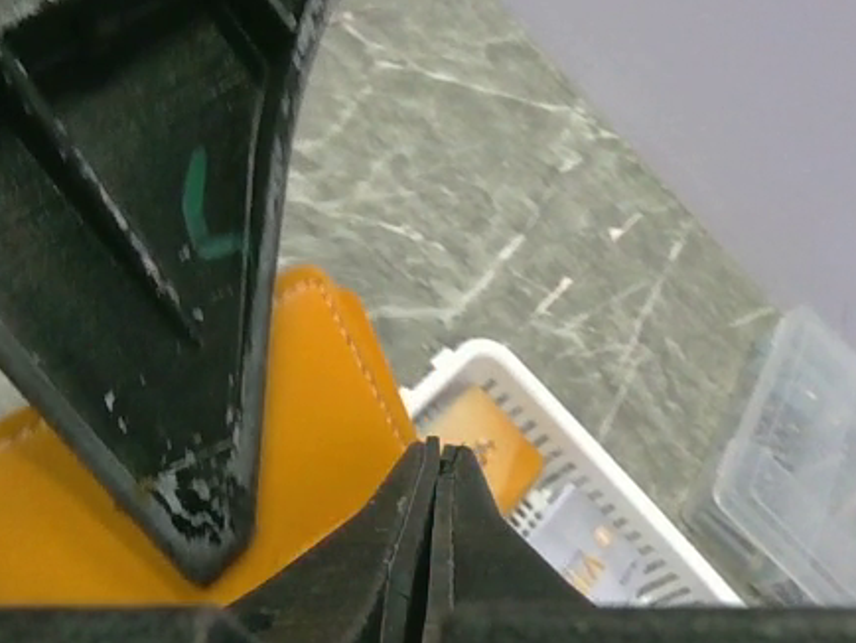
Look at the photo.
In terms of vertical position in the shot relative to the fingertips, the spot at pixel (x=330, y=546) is further down.
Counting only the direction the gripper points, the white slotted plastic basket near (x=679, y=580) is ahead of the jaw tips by 0.112 m.
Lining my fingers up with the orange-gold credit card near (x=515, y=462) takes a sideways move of 0.027 m to the right.
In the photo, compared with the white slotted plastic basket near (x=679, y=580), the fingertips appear higher.
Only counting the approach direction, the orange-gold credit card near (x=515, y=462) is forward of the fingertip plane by 0.154 m.
